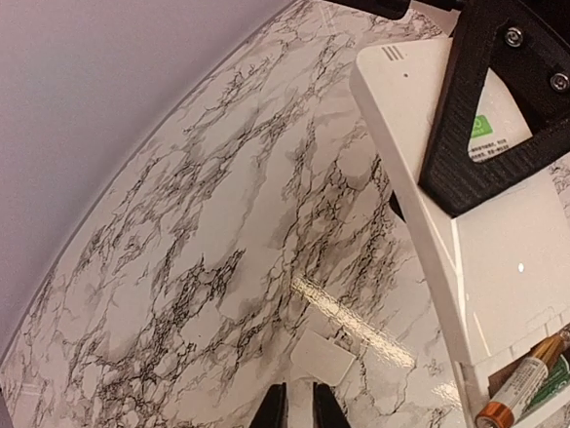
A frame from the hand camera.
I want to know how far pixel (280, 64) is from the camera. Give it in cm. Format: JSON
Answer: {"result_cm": 52.1}
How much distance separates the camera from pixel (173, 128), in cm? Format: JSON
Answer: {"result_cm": 54.1}
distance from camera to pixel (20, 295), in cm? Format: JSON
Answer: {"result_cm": 49.4}
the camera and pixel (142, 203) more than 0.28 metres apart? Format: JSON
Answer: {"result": true}
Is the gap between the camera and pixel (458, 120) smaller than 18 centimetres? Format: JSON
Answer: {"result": true}
